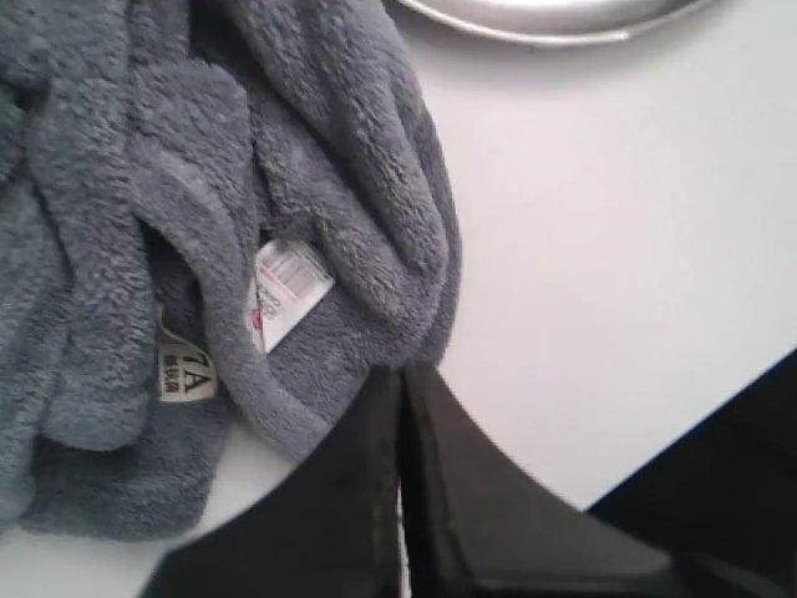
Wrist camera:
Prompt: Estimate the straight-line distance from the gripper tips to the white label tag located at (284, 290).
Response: Something like 127 millimeters.

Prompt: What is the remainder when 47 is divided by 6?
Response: The remainder is 5.

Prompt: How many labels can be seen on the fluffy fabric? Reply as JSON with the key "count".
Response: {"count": 2}

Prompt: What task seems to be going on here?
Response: The gripper seems to be reaching toward a grey fluffy cloth, perhaps to pick it up or move it.

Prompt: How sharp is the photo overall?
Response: Somewhat soft and blurry

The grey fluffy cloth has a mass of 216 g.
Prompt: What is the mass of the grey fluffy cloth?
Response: The grey fluffy cloth has a mass of 216 g.

